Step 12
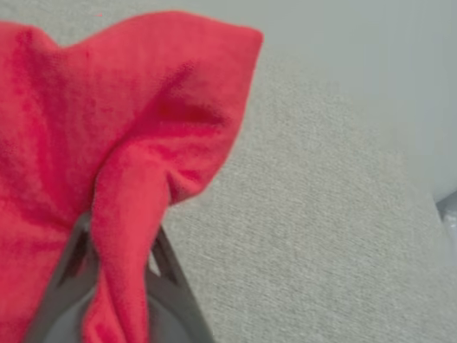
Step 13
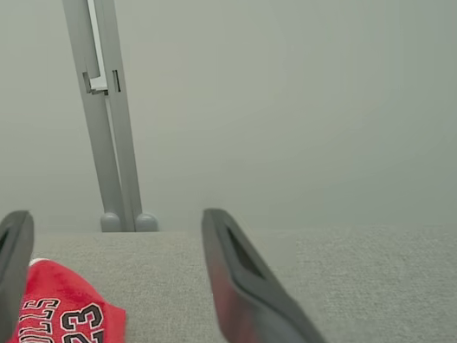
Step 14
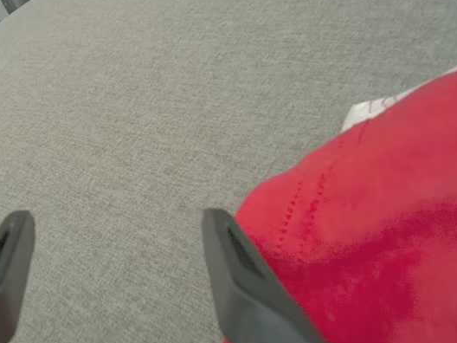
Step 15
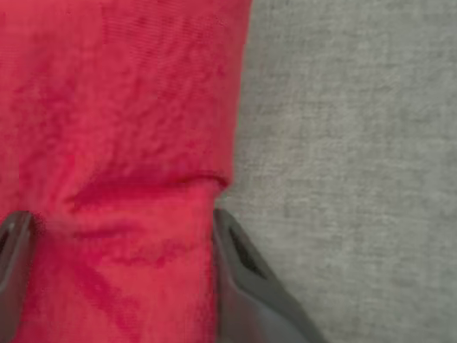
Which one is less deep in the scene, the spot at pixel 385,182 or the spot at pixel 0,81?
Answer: spot at pixel 0,81
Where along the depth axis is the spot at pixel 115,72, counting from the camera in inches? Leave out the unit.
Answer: 3.4
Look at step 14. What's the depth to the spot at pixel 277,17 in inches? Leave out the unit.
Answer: 11.3
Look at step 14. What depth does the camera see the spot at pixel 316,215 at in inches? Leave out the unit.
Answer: 4.7
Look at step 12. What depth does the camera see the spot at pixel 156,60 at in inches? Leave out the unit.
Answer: 3.9
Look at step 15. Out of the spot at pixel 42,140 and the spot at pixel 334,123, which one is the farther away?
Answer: spot at pixel 334,123
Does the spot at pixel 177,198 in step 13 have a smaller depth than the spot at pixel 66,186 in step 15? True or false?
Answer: false
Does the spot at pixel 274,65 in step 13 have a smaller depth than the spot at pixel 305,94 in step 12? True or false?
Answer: false
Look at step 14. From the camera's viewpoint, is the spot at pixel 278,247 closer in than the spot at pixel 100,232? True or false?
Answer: true
